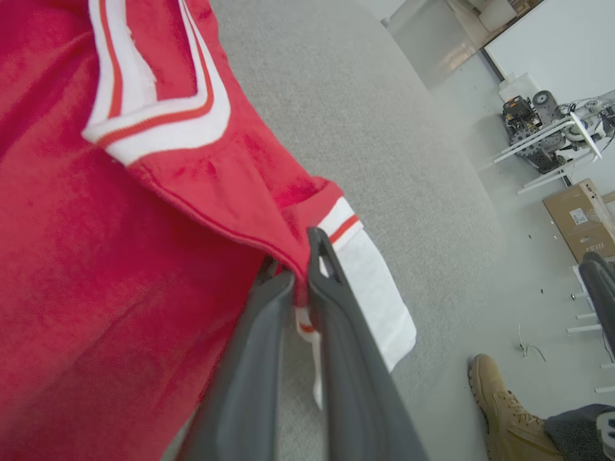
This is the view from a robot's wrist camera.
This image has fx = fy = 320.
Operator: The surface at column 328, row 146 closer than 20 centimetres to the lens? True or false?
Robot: false
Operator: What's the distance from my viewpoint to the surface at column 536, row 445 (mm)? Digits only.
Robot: 727
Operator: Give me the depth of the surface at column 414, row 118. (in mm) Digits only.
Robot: 404
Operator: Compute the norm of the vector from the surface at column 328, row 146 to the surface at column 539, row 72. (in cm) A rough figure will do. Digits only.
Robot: 390
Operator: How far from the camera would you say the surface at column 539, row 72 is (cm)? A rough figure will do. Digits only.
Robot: 305
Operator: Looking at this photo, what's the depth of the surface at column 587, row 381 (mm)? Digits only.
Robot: 1472
